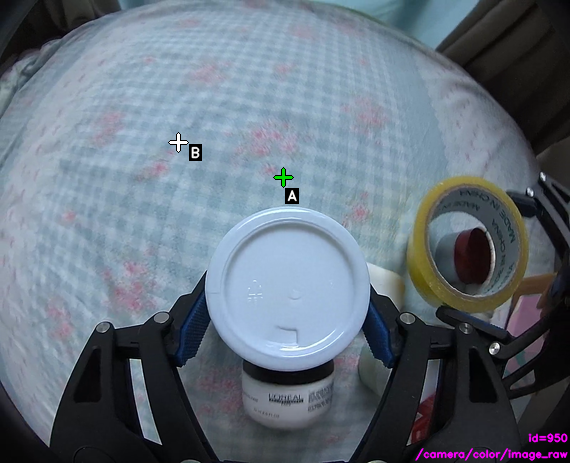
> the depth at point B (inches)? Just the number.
6.2
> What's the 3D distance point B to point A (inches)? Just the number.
3.6
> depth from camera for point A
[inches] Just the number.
6.4
